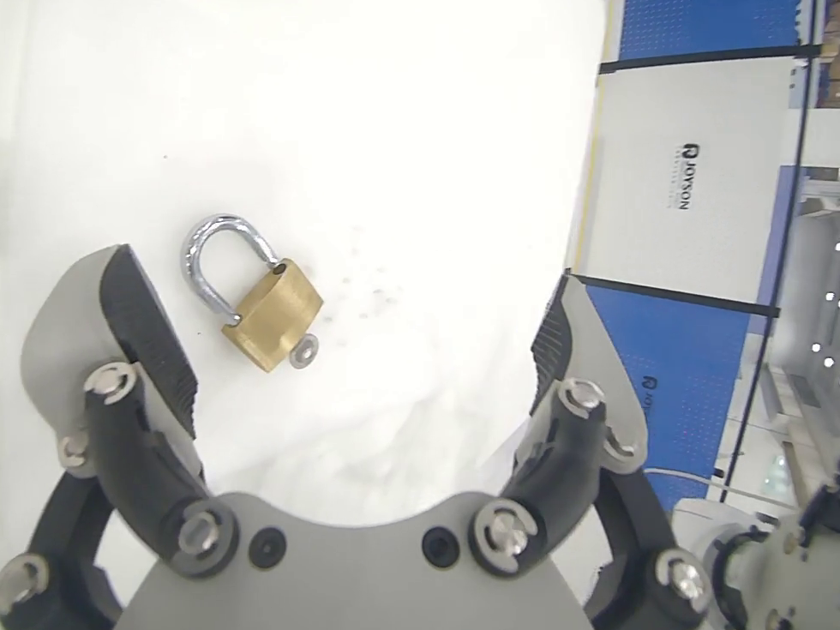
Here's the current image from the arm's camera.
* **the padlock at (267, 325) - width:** 4.1 centimeters.
